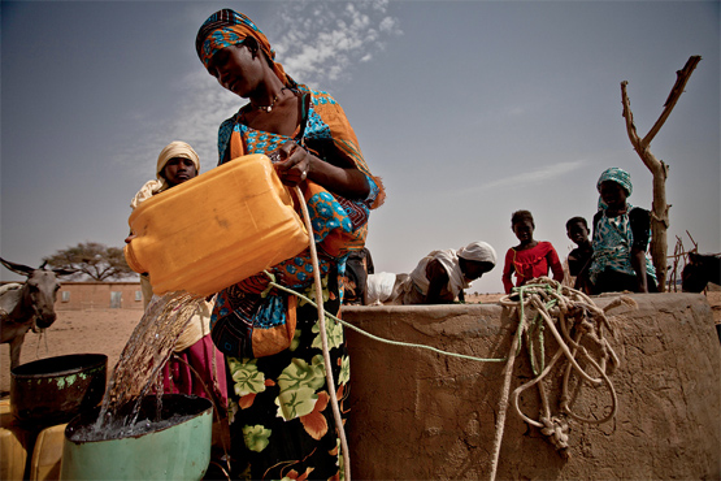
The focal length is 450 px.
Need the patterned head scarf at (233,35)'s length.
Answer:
I make the patterned head scarf at (233,35) about 28.5 centimetres.
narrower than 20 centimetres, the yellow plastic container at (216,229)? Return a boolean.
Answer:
False
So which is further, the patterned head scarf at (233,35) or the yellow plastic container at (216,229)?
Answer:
The patterned head scarf, I'd say.
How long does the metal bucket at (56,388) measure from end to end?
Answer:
38.3 centimetres end to end.
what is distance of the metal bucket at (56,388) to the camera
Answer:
164.2 centimetres or so.
